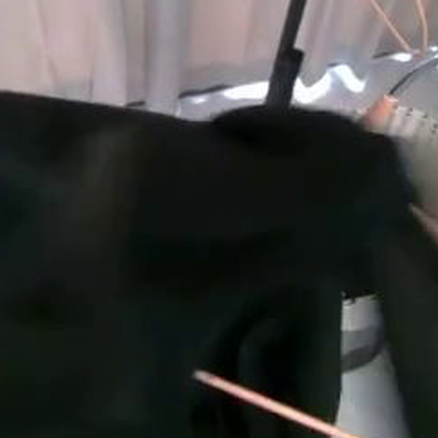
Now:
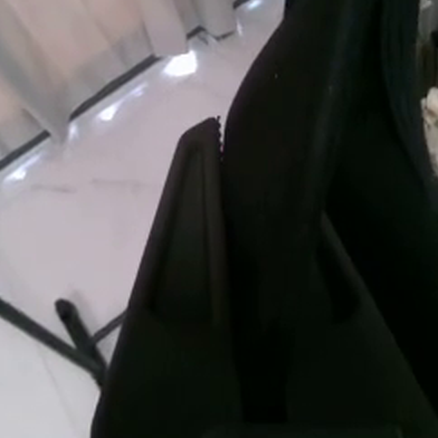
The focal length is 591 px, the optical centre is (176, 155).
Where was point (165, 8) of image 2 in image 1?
[117, 75]
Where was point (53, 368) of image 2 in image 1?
out of view
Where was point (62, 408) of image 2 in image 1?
out of view
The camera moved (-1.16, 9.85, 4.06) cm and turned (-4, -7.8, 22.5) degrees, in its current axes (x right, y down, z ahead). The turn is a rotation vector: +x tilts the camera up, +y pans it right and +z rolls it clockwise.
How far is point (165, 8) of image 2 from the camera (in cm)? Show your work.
Match in image 1: (117, 75)
Lens distortion: small
Without the rotation = (117, 75) rotated by (4, 7.8, -22.5) degrees = (161, 48)
Disparity in y = 48 − 8 = 40 px
Pixels from centre = 48 − 155 = -107 px
Depth = (focal length × move down − pixels from centre × move ahead) ÷ disparity = (591 × 9.85 − (-107) × 4.06) ÷ 40 = (5821.35 − (-434.42)) ÷ 40 = 6255.77 ÷ 40 = 156.4 cm
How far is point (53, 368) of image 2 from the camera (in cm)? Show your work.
Match in image 1: out of view, so can't triangulate
Depth by eye ≈ 127.1 cm
